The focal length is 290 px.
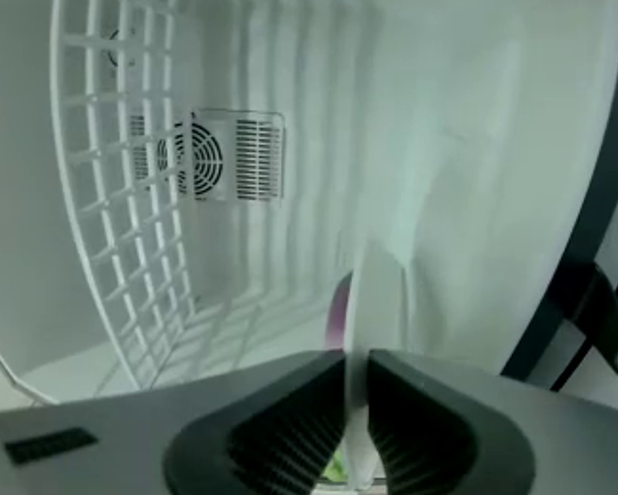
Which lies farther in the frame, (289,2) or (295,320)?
(295,320)

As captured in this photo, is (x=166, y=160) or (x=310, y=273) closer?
(x=166, y=160)

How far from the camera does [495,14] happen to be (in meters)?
0.119

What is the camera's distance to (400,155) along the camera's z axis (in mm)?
279

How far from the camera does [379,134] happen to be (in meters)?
0.273

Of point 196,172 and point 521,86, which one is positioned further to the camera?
point 196,172

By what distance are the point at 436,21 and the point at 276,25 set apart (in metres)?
0.154

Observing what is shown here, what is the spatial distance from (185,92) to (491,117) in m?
0.274

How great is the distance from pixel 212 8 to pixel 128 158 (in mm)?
170

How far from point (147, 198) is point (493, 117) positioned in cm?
38.2

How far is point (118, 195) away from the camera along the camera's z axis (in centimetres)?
20.0

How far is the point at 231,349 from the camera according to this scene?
0.310 metres

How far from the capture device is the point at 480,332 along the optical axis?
5.54 inches

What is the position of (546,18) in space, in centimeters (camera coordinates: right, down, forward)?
(10.3, -10.3, 7.7)

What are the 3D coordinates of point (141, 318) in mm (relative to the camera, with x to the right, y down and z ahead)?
(-151, 65, 247)

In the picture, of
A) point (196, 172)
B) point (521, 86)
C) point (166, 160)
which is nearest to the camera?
point (521, 86)

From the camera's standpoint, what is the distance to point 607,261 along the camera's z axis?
92 millimetres

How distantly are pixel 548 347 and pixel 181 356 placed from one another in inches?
12.71

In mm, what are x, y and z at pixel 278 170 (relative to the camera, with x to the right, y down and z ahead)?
(-34, -83, 308)

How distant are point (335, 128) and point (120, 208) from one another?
0.288m

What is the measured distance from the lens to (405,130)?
26.6 cm

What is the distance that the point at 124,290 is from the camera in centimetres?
22.1

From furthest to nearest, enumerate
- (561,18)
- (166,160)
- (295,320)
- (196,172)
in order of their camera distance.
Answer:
1. (295,320)
2. (196,172)
3. (166,160)
4. (561,18)
